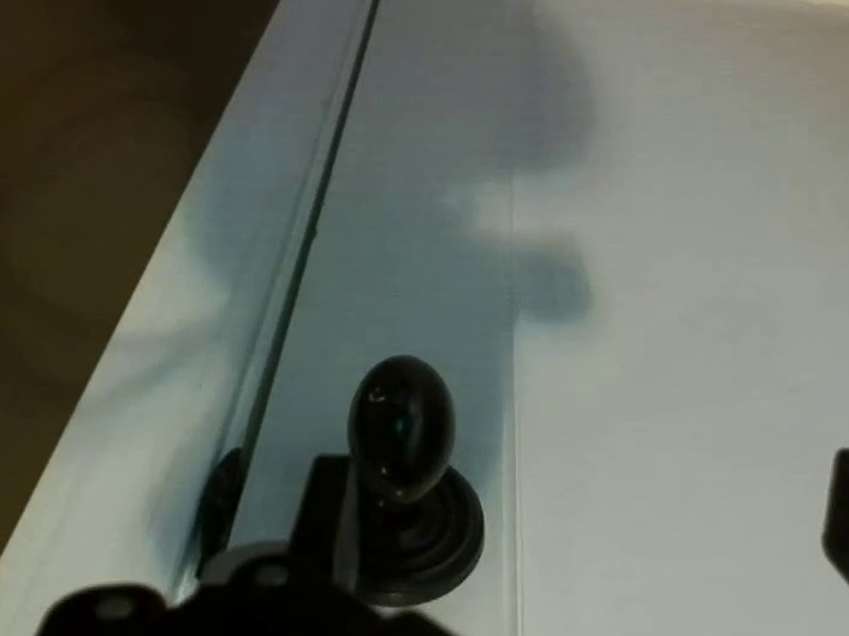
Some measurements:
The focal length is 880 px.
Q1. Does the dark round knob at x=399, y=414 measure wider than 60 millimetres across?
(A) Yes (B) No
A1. B

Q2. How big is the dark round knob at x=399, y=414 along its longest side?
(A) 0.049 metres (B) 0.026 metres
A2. A

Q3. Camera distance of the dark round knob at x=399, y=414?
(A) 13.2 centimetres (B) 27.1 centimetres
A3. B

